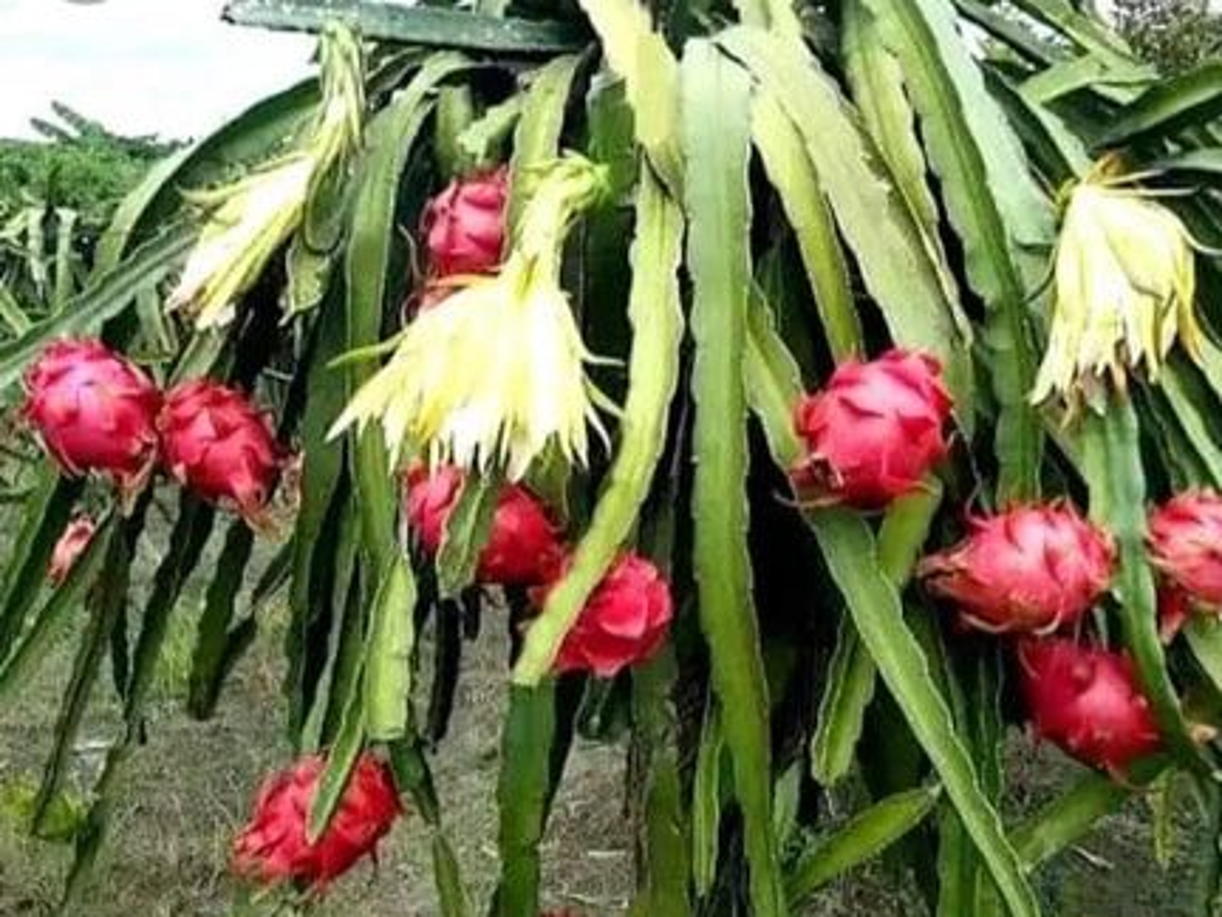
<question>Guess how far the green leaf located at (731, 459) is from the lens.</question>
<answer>2.141 meters</answer>
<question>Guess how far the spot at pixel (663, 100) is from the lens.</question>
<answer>2.265 meters</answer>
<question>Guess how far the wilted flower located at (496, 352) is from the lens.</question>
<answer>2.055 meters</answer>
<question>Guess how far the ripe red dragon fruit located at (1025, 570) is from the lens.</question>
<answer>2.091 meters</answer>
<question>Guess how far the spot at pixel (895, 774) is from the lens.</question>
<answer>2.298 meters</answer>
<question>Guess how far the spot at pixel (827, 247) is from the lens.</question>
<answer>2.265 meters</answer>
